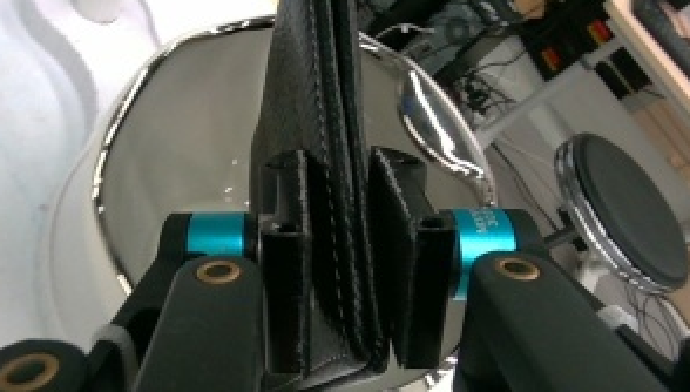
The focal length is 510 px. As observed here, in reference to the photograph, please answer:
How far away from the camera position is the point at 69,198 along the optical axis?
7.19 inches

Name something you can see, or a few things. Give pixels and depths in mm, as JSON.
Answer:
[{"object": "folded wallet", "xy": [318, 83], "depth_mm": 96}]

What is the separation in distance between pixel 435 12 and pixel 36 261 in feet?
5.265

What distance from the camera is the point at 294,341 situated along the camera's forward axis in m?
0.089

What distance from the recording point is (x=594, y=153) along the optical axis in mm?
969

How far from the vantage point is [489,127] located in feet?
5.718

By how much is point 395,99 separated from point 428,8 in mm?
1534

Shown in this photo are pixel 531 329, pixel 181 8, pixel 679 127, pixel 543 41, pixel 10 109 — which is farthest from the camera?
pixel 543 41

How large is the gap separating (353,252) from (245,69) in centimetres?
10.4

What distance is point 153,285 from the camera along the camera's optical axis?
7.9 cm

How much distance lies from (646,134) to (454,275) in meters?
1.730

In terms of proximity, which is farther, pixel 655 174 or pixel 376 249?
pixel 655 174

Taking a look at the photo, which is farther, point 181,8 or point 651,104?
point 651,104

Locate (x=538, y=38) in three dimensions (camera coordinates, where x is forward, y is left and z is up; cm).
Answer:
(252.8, -90.2, 73.6)

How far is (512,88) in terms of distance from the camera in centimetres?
211.9

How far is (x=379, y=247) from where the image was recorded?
9.9cm

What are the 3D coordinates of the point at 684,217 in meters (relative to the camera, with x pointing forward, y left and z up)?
(1.574, -0.982, -0.065)

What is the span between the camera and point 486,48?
67.17 inches
